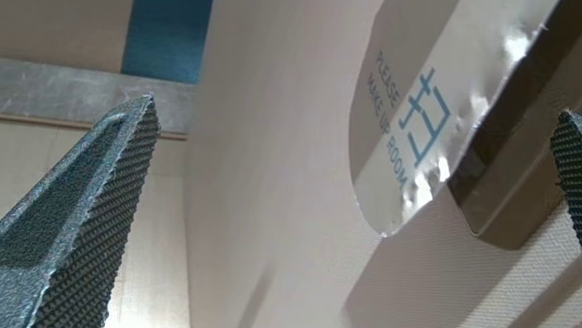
> What is the distance between the camera and the surface at <211, 317>, in cm? Just the number.
85.5
> So how far away from us is the surface at <159, 21> in this picture, in cm? Just the number.
175.4
> Determine whether the surface at <348, 173> is positioned at a distance of less than 53 centimetres from the camera.
Yep
> Work out how much farther the surface at <156, 32> lies from the camera than the surface at <177, 152> does. Measure in cm. Just the number.
36.0
> quick q: the surface at <533, 93> under 40 centimetres from the cam?
Yep
